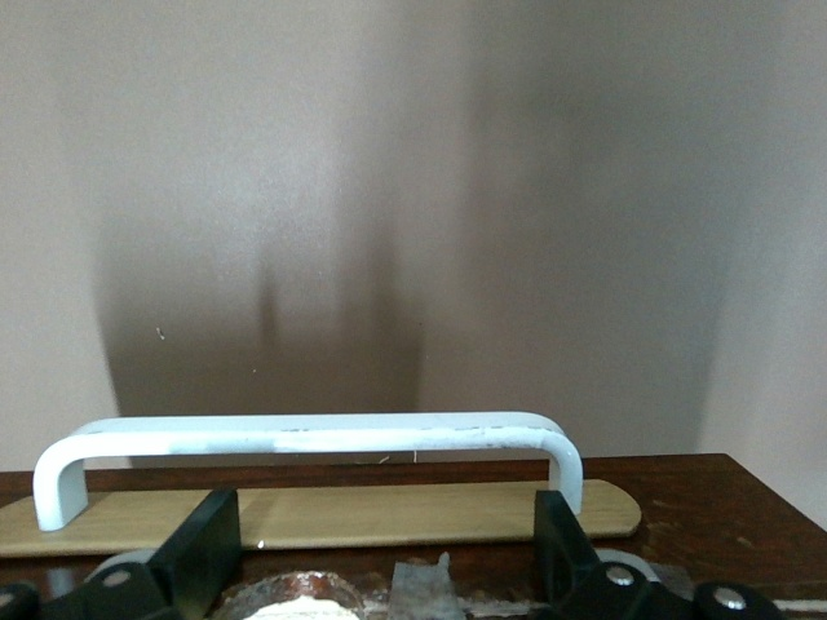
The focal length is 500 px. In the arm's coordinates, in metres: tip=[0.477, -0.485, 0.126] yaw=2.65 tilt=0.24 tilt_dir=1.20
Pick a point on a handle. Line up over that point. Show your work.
Handle: pixel (305, 441)
Where the gripper would land: (386, 504)
Gap right in the image ≈ -0.023 m
Gap up in the image ≈ 0.028 m
Image right, in the arm's axes = (cos(yaw), sin(yaw)) = (cos(2.65), sin(2.65)) = (-0.882, 0.472)
Image up, in the arm's axes = (-sin(yaw), cos(yaw)) = (-0.472, -0.882)
Move = gap right × image right + gap up × image up = -0.023 × (-0.882, 0.472) + 0.028 × (-0.472, -0.882) = (0.007, -0.036) m
Target = tip + move = (0.477, -0.485) + (0.007, -0.036) = (0.484, -0.521) m
Length of the move = √(0.007² + (-0.036)²) = 0.037 m
Already lined up (within 0.02 m)? 0.037 ≥ 0.02, so no
